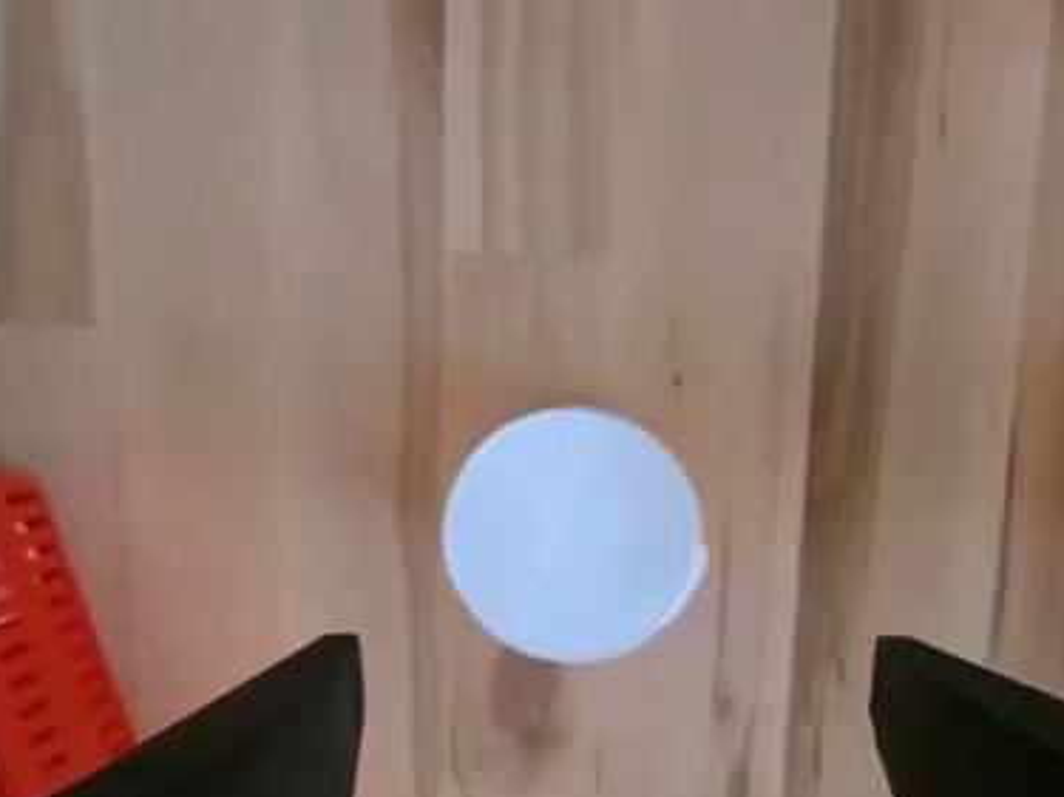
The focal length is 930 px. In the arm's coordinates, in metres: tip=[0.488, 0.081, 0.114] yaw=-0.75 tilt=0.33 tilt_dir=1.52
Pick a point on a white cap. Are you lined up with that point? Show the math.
White cap: at (574, 534)
Spot straight below the gripper: (668, 587)
Offset right in the image ≈ -0.016 m
Offset up in the image ≈ 0.008 m
Image right, in the arm's axes = (cos(yaw), sin(yaw)) = (cos(-0.75), sin(-0.75)) = (0.732, -0.682)
Image up, in the arm's axes = (-sin(yaw), cos(yaw)) = (0.682, 0.732)
Move = offset right · image right + offset up · image up = -0.016 · (0.732, -0.682) + 0.008 · (0.682, 0.732) = (-0.006, 0.017) m
New position = tip + move = (0.488, 0.081) + (-0.006, 0.017) = (0.482, 0.098) m
Length of the move = √((-0.006)² + 0.017²) = 0.018 m
Lined up (within 0.02 m)? 0.018 < 0.02, so yes
